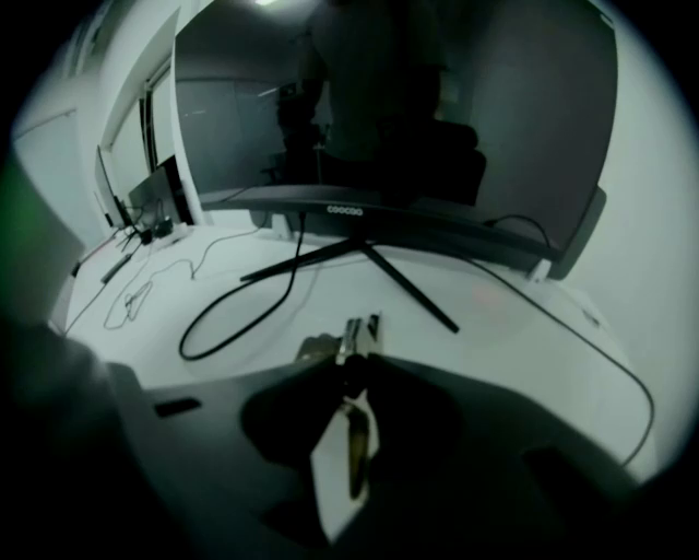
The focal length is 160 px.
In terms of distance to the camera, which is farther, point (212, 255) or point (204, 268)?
point (212, 255)

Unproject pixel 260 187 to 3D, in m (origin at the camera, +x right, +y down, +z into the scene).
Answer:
(-0.128, -0.119, 0.192)

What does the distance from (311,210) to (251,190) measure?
0.099m

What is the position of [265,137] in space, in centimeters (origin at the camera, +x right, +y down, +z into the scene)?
(-10.3, -16.0, 14.6)

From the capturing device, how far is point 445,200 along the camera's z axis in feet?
0.500

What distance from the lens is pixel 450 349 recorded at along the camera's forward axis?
0.165m

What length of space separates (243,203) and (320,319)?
21.4cm

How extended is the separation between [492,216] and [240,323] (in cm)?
32.7

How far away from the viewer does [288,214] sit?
1.077ft

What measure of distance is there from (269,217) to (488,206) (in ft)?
1.298

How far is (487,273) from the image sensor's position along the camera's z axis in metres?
0.276

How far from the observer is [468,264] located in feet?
0.976

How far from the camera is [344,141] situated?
0.452 ft

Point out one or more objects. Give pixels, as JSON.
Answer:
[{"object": "clip", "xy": [352, 331]}]

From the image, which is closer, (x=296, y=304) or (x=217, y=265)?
(x=296, y=304)

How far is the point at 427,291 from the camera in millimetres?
236

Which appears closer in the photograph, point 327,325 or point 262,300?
point 327,325

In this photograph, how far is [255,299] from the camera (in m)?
0.216
